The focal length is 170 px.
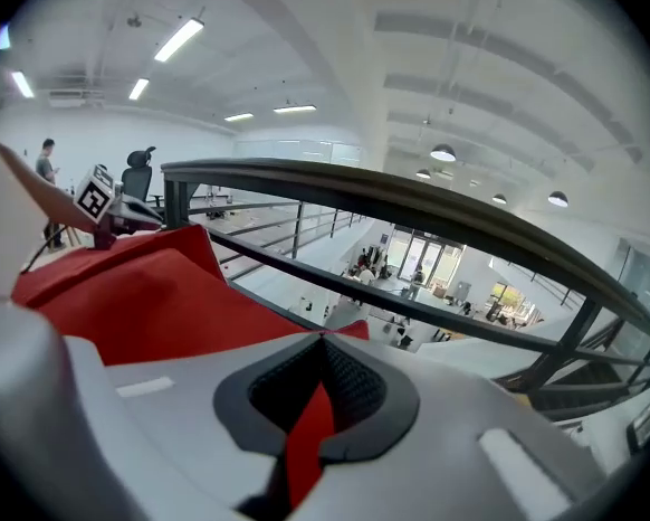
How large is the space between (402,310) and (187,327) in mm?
395

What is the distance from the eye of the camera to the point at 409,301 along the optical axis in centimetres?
33.9

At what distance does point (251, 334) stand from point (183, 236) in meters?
0.432

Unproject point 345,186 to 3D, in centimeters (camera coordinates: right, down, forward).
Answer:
(3.5, -12.5, 26.7)

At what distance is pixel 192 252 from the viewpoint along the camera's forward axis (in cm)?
44.9

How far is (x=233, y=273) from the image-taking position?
4.122 feet

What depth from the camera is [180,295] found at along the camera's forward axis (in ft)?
0.850

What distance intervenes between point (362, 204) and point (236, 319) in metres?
0.287

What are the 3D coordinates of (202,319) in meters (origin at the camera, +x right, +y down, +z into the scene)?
(-0.198, 0.098, 0.232)

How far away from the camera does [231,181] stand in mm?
367

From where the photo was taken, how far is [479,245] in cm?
22.0

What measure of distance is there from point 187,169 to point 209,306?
1.602 ft

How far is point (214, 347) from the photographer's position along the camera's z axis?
0.199m

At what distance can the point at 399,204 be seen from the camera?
0.802 ft

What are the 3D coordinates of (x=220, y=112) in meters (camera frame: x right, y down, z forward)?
(-3.605, -5.045, 3.999)

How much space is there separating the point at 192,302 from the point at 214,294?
0.045 metres

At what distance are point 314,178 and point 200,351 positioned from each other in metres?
0.328

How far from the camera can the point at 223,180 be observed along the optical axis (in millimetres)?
376
